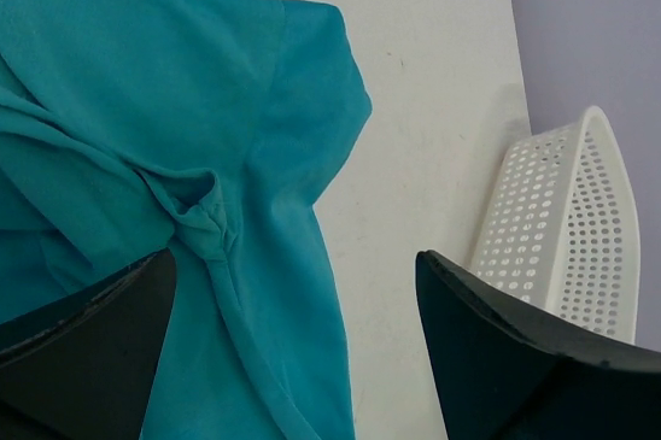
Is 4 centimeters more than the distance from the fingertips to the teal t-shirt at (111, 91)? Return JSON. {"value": false}
